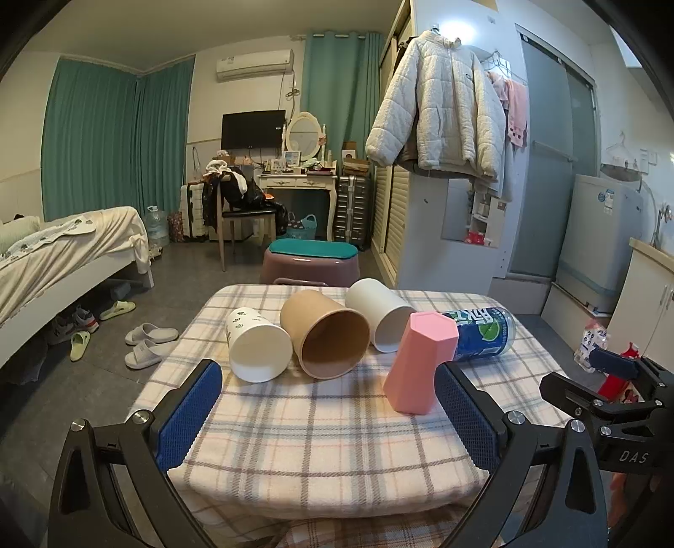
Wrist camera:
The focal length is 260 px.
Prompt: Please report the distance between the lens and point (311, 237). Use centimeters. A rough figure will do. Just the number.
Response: 207

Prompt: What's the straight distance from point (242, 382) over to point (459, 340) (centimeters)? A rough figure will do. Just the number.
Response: 26

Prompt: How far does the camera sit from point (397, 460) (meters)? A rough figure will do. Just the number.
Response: 0.19

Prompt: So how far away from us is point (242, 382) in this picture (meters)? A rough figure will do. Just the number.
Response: 0.27

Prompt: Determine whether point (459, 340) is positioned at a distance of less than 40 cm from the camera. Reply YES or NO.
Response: YES

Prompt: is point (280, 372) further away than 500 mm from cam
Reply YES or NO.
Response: NO

